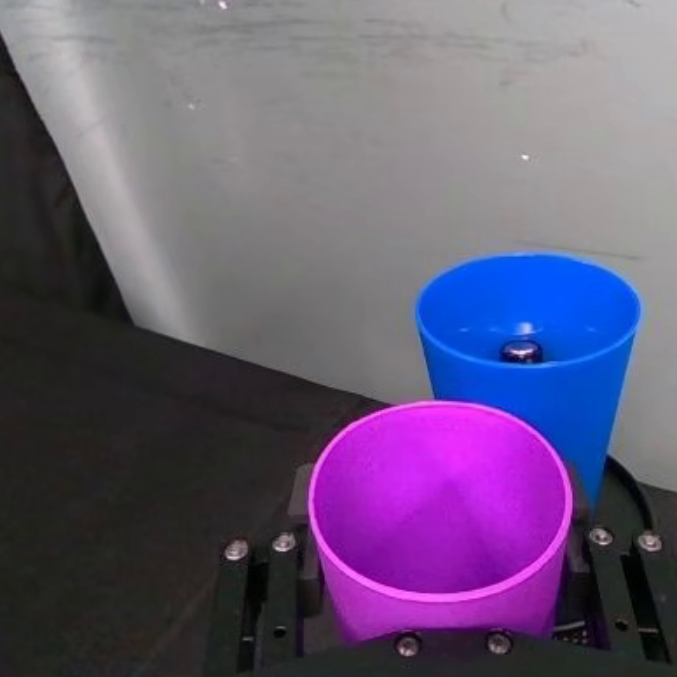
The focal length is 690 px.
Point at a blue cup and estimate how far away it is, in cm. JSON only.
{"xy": [559, 302], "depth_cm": 23.8}
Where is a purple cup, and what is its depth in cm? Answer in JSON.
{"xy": [440, 499], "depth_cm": 14.3}
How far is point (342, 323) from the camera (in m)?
0.865
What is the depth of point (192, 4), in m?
0.712
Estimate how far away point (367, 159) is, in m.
0.706
